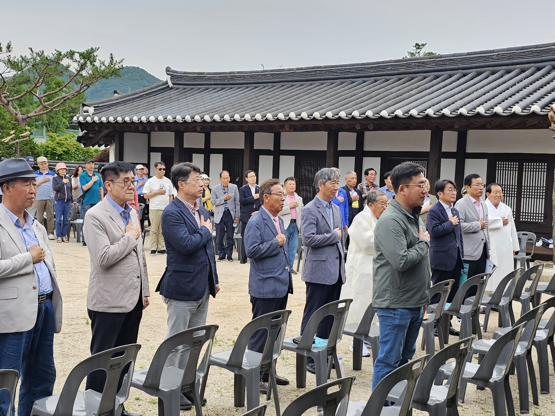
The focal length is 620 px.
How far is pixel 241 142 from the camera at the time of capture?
1511cm

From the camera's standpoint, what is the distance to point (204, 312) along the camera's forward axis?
467 centimetres

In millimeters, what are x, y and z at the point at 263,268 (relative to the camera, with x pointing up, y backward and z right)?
(-475, -4883, -115)

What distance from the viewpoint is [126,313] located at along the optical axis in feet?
13.3

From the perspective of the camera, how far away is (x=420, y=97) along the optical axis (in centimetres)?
1301

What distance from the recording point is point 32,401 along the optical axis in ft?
12.1

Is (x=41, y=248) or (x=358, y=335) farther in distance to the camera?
(x=358, y=335)

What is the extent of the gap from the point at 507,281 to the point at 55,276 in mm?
4567

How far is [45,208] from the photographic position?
537 inches

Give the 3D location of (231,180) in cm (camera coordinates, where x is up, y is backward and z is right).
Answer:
(67, -1527, -113)

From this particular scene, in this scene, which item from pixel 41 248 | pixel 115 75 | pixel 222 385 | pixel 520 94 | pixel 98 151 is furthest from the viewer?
pixel 98 151

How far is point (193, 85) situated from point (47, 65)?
492 inches

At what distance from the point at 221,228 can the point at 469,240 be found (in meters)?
5.61

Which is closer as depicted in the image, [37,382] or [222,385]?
[37,382]

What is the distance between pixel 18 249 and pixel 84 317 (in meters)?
3.83

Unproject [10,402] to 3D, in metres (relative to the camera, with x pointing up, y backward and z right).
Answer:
(-0.96, -3.00, -1.32)

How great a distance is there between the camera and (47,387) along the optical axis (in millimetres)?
3712

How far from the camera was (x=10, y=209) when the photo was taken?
11.4 feet

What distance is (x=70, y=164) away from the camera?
22440 mm

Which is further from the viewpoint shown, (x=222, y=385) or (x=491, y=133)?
(x=491, y=133)

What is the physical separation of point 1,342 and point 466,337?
12.4 ft

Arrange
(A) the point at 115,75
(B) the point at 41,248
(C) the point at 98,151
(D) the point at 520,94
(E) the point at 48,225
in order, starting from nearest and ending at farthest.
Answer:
(B) the point at 41,248 → (D) the point at 520,94 → (E) the point at 48,225 → (A) the point at 115,75 → (C) the point at 98,151

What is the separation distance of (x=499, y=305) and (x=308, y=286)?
2.24 metres
